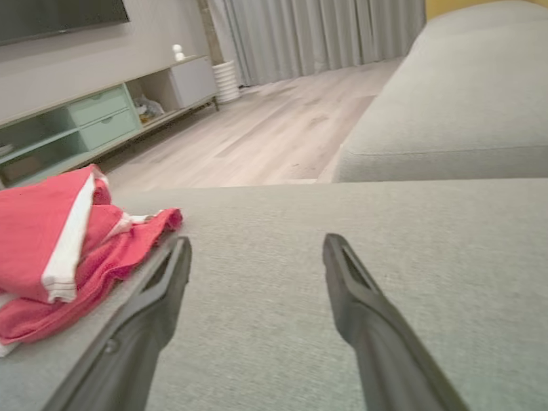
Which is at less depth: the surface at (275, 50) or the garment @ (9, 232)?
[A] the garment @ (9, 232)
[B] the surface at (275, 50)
[A] the garment @ (9, 232)
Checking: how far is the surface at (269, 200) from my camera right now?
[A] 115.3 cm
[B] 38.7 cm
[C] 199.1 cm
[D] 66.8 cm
[B] 38.7 cm
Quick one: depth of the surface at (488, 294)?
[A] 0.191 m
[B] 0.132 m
[A] 0.191 m
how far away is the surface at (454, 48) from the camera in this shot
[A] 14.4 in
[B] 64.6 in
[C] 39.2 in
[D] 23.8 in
[C] 39.2 in
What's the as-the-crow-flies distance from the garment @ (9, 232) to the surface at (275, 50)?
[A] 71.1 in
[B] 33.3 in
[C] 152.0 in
[C] 152.0 in
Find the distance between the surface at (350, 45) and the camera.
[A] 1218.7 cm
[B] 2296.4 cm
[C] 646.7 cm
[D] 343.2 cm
[D] 343.2 cm
